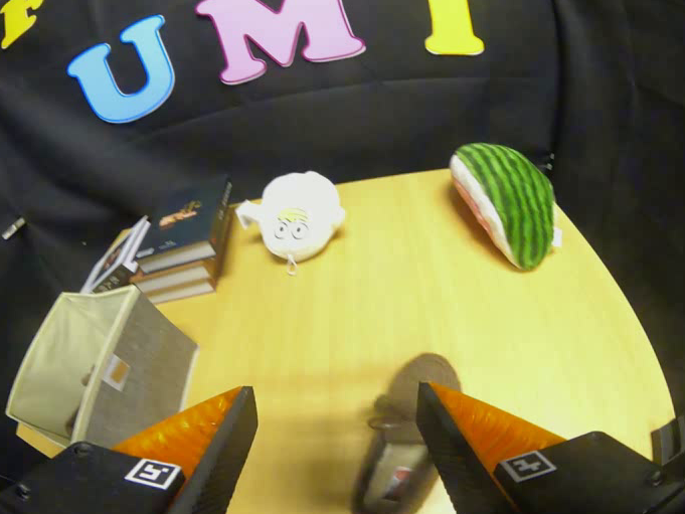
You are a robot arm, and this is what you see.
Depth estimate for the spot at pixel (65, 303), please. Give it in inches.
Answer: Approx. 15.6 in.
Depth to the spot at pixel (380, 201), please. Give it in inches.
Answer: Approx. 27.7 in.
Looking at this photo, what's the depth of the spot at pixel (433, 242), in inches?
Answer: Approx. 22.3 in.
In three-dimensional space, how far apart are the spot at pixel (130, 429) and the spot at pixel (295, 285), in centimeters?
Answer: Approx. 37.3 cm.
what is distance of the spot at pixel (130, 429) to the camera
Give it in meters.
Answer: Approx. 0.277 m.
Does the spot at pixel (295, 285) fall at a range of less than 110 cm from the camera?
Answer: Yes.
